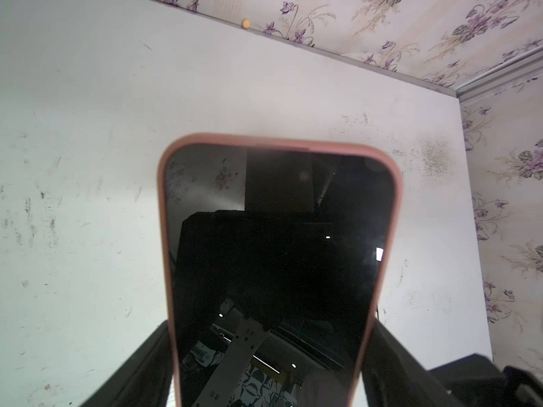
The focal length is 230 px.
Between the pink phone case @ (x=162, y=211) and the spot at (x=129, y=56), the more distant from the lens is the spot at (x=129, y=56).
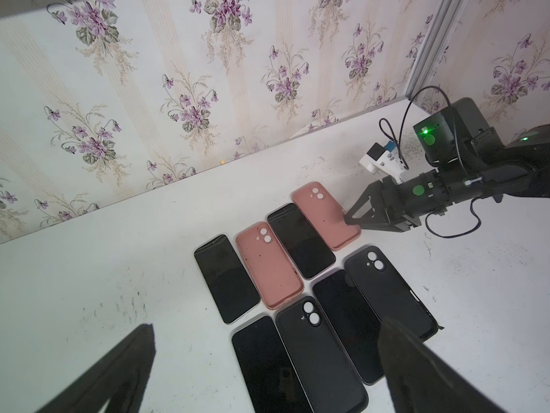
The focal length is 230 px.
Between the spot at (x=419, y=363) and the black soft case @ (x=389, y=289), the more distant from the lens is the black soft case @ (x=389, y=289).
